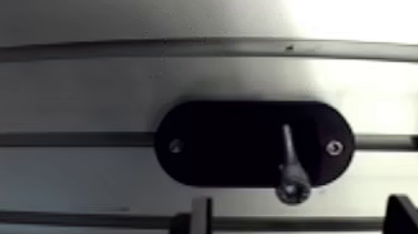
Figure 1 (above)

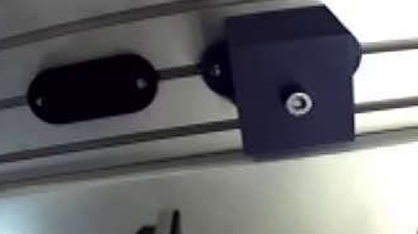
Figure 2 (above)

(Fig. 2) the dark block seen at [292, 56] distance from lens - 11.5 inches
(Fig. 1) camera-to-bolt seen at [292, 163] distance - 8.7 inches
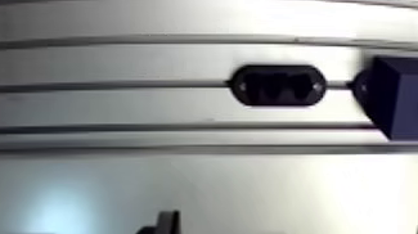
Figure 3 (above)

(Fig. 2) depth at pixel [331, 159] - 15.5 inches
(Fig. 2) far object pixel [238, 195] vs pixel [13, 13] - pixel [238, 195]
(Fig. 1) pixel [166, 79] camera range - 10.1 inches
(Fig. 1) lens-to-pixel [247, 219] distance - 10.9 inches
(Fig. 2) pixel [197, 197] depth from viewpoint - 16.3 inches
